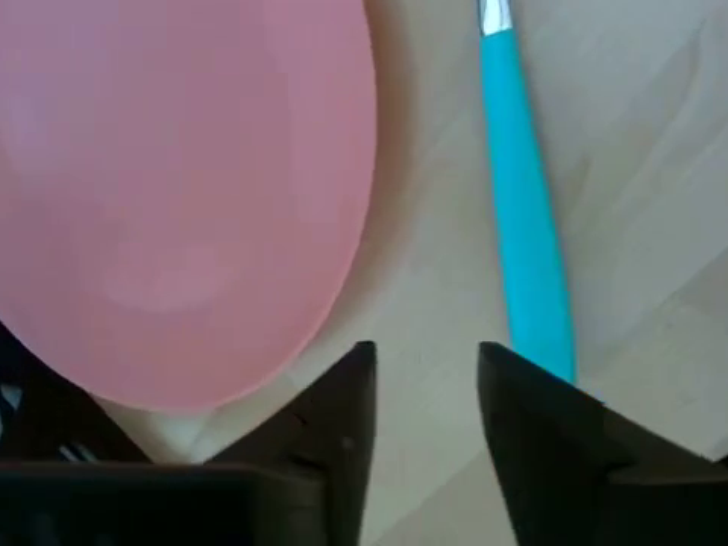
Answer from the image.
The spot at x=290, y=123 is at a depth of 166 millimetres.
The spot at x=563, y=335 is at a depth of 141 millimetres.
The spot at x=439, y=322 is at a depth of 164 millimetres.
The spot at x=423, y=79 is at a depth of 153 millimetres.
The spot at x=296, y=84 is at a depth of 163 millimetres.
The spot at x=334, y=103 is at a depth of 155 millimetres.
